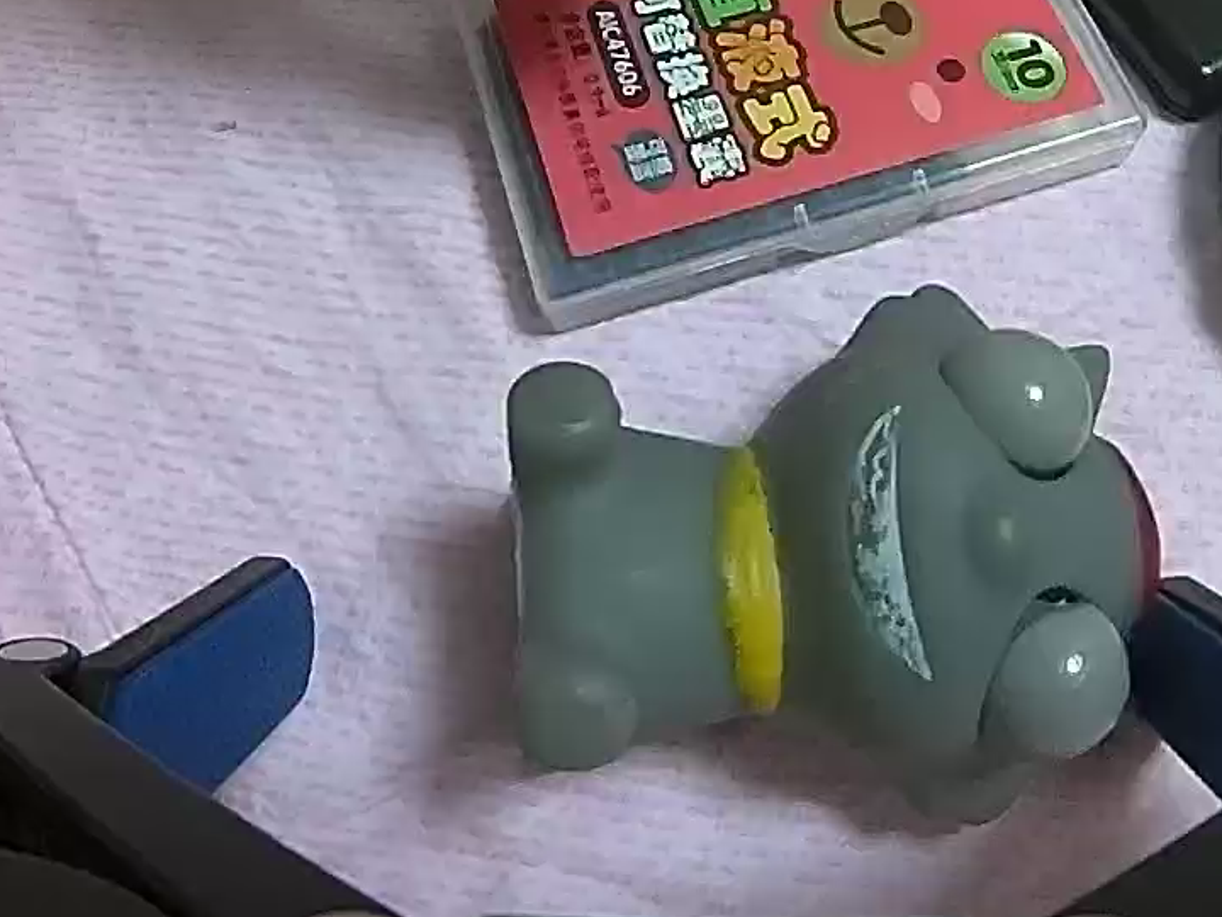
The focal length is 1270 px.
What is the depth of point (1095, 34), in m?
0.18
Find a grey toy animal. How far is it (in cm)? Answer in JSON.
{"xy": [922, 559], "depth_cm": 10.9}
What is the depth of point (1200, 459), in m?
0.16
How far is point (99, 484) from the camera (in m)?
0.15
